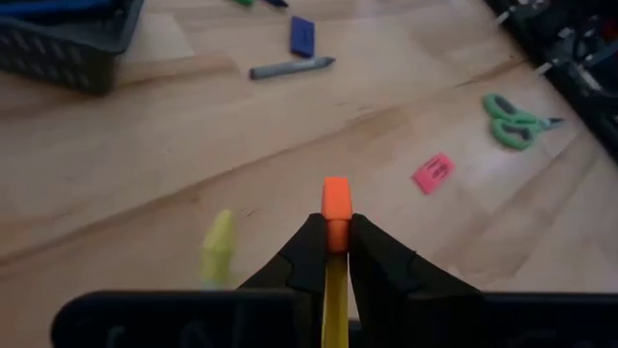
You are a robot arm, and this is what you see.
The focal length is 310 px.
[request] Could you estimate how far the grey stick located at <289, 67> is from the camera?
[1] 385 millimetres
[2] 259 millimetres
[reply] 2
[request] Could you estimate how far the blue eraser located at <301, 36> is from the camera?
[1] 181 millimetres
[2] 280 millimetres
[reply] 2
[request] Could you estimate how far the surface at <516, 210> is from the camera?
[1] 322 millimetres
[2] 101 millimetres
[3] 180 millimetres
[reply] 1
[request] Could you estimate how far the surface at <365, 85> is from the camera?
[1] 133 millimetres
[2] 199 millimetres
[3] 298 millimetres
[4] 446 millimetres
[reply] 3
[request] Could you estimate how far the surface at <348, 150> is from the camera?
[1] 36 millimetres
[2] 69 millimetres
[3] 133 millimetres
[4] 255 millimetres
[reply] 4
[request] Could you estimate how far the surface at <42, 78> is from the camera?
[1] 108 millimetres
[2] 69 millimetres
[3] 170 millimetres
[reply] 3
